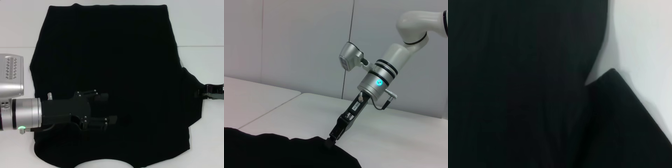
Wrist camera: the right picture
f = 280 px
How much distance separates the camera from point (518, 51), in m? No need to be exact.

0.33 metres.

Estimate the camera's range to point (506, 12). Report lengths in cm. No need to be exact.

36 centimetres.

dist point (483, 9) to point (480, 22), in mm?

19 millimetres.

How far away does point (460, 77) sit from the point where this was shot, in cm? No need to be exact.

35 centimetres.

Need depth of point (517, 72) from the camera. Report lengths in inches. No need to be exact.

13 inches.

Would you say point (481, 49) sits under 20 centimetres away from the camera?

No.

